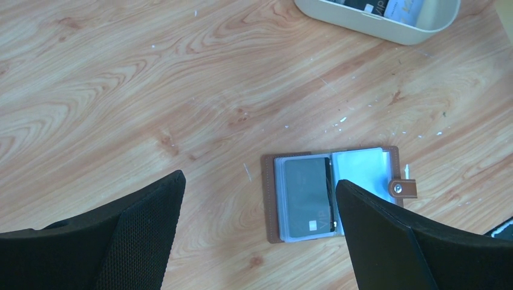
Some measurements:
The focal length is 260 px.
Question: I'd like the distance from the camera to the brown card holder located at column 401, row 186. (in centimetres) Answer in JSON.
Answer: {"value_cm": 28.4}

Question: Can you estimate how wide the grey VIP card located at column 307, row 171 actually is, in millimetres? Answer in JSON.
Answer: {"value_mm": 49}

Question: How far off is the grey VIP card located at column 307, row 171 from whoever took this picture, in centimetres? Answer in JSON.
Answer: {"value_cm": 29.4}

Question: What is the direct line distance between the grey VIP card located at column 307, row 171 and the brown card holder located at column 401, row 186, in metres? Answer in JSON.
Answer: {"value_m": 0.104}

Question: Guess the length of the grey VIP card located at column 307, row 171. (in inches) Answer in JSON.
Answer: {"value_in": 3.3}

